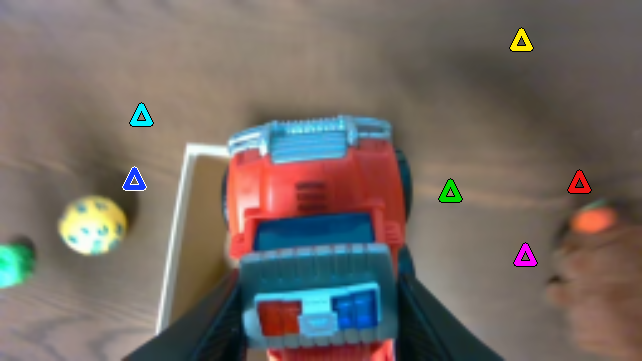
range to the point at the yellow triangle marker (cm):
34.0
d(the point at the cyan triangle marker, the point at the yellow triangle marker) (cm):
45.5
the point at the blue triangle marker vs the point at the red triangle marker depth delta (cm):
9.6
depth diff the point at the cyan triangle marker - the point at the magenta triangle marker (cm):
9.9
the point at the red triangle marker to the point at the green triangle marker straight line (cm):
12.1
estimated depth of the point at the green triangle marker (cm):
34.1
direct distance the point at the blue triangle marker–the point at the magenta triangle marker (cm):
45.7
